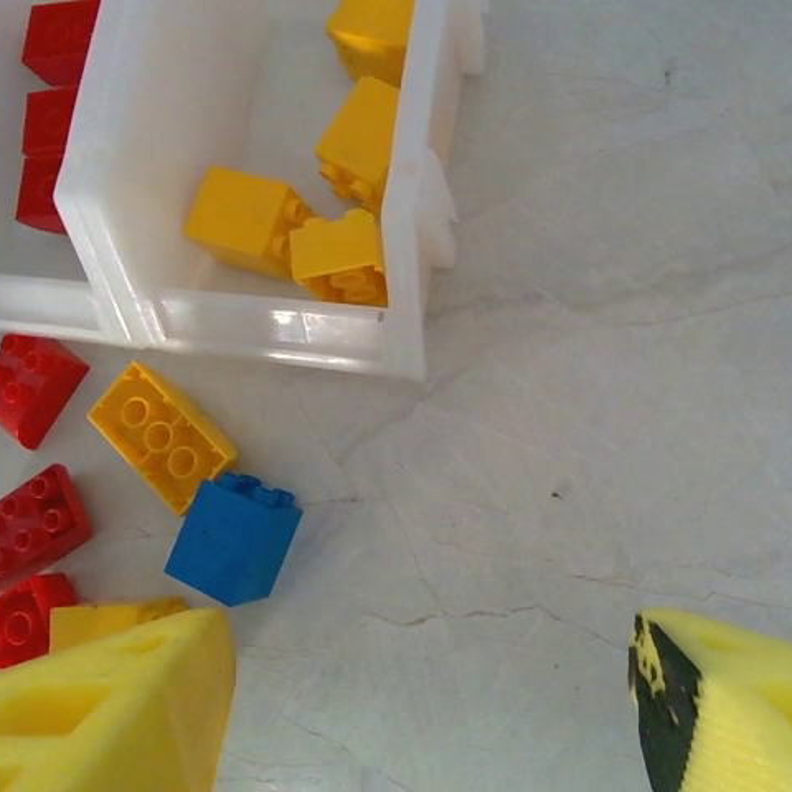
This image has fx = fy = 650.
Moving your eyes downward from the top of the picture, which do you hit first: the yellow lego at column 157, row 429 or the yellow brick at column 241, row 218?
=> the yellow brick
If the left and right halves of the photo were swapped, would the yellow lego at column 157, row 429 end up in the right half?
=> yes
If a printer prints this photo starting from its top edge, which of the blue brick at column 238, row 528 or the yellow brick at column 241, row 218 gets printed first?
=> the yellow brick
